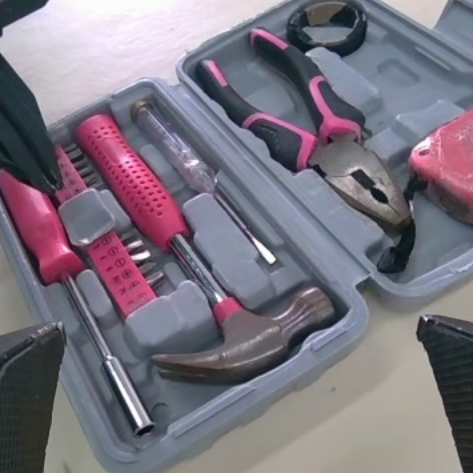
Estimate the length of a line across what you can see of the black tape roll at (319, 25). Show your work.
True size: about 4.5 cm
Endpoints: (289, 22), (365, 30)
Size in the image = sqrt((365 - 289)^2 + (30 - 22)^2) = 76 px
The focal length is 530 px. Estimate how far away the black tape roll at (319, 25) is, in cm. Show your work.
Distance = focal length * true size / size in the image = 530 * 4.5 / 76 = 31.4 cm
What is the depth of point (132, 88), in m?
0.299
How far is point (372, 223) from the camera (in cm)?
22.6
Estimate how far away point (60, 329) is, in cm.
10.3
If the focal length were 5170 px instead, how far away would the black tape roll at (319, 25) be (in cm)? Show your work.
Distance = focal length * true size / size in the image = 5170 * 4.5 / 76 = 306.1 cm
